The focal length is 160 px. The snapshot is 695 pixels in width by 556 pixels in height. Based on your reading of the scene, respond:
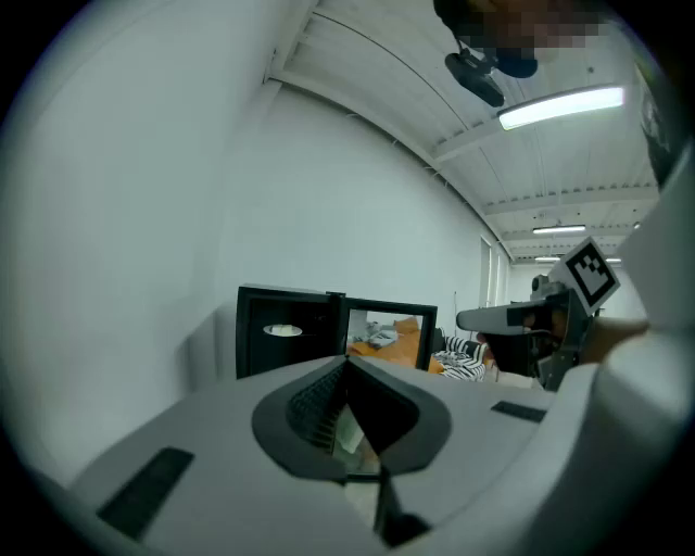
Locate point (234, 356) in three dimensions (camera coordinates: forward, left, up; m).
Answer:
(0.842, 0.707, -0.495)

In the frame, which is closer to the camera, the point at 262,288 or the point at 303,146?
the point at 262,288

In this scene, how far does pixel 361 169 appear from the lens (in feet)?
4.299

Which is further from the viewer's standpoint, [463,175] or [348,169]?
[463,175]

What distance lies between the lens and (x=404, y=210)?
1.582 m

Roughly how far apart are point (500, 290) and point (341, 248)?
196.93 inches

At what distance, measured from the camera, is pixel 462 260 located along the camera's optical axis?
227.9 cm

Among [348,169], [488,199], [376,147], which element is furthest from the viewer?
[488,199]

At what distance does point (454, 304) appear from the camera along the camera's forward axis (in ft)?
7.061

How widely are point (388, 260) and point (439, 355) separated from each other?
1225 millimetres

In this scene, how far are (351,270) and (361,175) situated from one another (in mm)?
857

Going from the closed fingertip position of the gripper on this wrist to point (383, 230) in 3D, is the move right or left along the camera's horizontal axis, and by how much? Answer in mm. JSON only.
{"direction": "right", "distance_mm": 318}

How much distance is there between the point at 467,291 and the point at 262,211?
3024 millimetres

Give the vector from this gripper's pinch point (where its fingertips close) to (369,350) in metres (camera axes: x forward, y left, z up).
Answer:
(0.516, -0.080, -0.241)

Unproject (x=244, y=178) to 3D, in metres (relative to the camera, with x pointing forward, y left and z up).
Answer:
(0.861, 0.663, 0.637)

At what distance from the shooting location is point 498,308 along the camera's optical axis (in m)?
0.140

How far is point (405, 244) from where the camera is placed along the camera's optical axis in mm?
1579

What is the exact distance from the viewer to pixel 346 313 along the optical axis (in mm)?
607

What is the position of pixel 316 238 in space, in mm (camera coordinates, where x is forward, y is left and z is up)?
(1121, 219, 274)

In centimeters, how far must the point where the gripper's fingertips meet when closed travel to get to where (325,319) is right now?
59.6

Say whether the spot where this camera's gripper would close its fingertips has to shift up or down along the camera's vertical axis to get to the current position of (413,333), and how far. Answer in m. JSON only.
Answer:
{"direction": "down", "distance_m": 0.177}

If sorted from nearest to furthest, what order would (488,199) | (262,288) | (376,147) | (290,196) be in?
(262,288)
(290,196)
(376,147)
(488,199)

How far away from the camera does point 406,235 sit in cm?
158.9

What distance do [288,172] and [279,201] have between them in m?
0.240

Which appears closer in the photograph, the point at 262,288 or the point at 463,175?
the point at 262,288

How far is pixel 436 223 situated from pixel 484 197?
5.182 ft

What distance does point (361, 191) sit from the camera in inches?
51.51
